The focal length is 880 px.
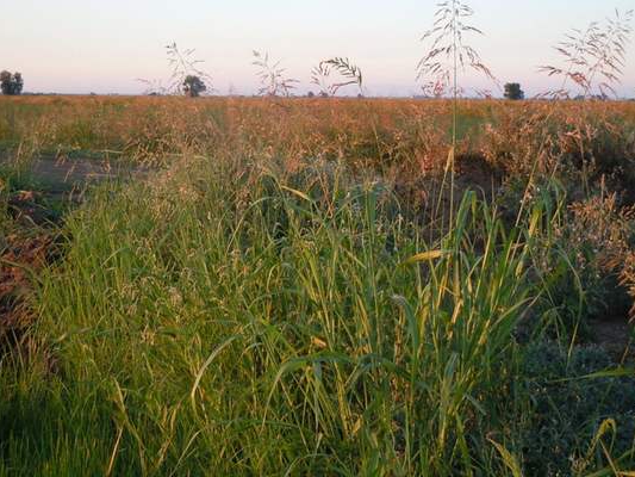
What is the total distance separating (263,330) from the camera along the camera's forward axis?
3.46m

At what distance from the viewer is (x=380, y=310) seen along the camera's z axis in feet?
11.6

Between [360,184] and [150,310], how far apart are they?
1314mm

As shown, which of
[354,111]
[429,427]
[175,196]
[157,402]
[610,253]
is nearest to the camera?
[429,427]

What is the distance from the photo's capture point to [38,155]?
26.0ft

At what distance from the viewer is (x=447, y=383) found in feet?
9.87

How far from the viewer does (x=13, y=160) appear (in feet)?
27.0

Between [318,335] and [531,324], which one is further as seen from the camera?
[531,324]

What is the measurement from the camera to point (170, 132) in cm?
686

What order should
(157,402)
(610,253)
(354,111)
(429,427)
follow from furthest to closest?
1. (354,111)
2. (610,253)
3. (157,402)
4. (429,427)

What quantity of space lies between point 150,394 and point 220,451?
0.54 m

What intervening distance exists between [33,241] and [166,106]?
1.66 metres

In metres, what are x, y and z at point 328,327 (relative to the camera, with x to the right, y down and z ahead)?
(0.04, 0.35, 3.52)

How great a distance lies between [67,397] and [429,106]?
2361 mm

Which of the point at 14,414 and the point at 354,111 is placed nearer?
the point at 14,414

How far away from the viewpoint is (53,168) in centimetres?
918

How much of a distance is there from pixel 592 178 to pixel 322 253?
4.28 m

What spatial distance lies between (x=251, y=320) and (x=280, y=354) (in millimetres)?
371

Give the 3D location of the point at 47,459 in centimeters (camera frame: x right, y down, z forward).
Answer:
(-118, 97, 386)

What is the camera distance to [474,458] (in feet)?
11.1

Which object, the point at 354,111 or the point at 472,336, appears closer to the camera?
the point at 472,336

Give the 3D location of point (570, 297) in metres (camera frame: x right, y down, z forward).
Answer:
(1.38, 0.32, 4.84)

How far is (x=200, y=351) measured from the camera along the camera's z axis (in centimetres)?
392
